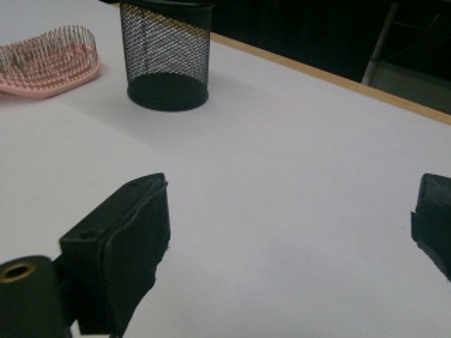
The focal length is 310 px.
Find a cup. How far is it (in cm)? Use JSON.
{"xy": [167, 26], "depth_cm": 25.0}
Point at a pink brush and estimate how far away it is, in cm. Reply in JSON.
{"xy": [33, 68], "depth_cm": 29.5}
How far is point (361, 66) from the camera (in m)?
1.744
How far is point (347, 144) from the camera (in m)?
0.304
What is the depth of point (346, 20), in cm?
182.7
